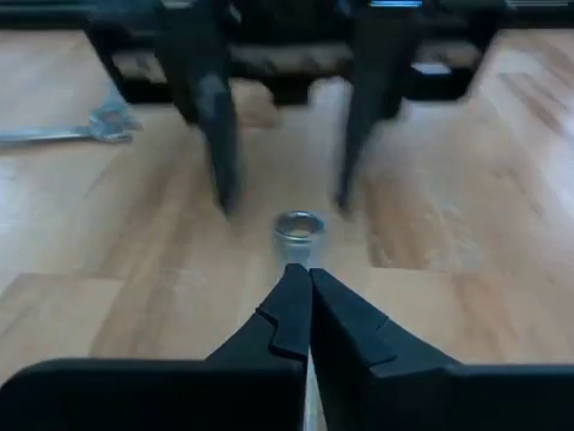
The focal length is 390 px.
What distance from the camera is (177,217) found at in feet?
0.578

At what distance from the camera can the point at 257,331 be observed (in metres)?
0.068

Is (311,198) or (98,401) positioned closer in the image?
(98,401)

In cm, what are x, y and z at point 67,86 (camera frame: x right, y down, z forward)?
(-17.4, -10.2, 29.9)

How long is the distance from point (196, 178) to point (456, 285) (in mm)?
131

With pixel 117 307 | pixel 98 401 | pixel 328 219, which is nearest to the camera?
pixel 98 401

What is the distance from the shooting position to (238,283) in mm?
146

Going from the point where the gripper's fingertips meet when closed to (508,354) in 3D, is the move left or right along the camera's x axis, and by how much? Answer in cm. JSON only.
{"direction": "right", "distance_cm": 6.5}

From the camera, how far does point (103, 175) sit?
0.202 meters

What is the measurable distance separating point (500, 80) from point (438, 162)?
141 mm

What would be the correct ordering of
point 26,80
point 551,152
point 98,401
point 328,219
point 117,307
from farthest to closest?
point 26,80 → point 551,152 → point 328,219 → point 117,307 → point 98,401

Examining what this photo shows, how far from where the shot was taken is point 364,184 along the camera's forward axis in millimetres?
196

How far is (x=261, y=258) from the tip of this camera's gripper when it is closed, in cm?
5.0

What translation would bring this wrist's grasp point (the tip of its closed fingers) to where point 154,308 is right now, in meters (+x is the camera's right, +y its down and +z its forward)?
(-0.054, 0.013, 0.027)

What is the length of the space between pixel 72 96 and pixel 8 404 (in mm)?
304

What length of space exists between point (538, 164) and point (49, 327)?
0.790ft

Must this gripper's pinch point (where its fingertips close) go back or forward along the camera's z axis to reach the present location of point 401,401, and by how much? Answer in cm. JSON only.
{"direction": "back", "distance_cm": 6.2}

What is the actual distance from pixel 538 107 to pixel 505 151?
74 mm

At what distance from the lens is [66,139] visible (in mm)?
232

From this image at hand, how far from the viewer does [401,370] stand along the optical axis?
0.185ft

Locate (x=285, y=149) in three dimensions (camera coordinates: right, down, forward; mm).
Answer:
(-1, -38, 223)

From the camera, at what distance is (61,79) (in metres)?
0.310

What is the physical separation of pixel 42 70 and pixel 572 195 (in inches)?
15.57

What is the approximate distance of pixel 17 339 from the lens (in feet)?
0.413

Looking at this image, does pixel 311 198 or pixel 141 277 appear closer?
pixel 141 277

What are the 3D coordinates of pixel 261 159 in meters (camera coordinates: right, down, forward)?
(-0.014, -0.031, 0.214)
